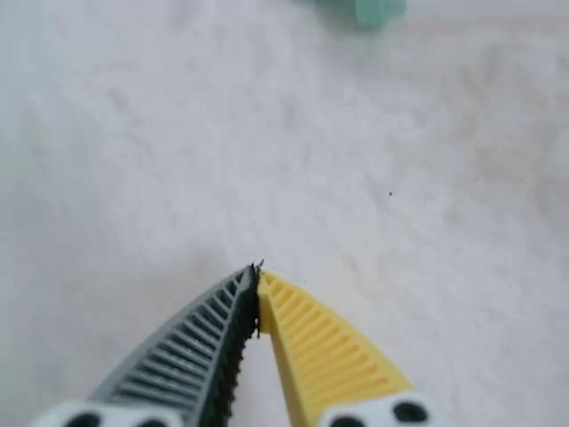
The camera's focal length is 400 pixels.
From the viewpoint of this photo, the spot at pixel column 193, row 94 is 17 cm away.
Between the spot at pixel column 555, row 80 and the spot at pixel column 41, row 143, the more distant from the lens is the spot at pixel column 41, row 143.
The straight-line distance between the spot at pixel column 41, row 143 and the bare white table at column 133, row 133 is 5 cm.
Between the spot at pixel column 12, row 266 and the spot at pixel column 504, row 303, the one that comes first in depth is the spot at pixel column 504, row 303.
In camera coordinates, the bare white table at column 133, row 133 has a depth of 17 cm.
The camera's distance to the spot at pixel column 300, row 233 comes out to 16 cm.
The distance from the spot at pixel column 555, row 80 to the spot at pixel column 504, row 303 is 9 cm.
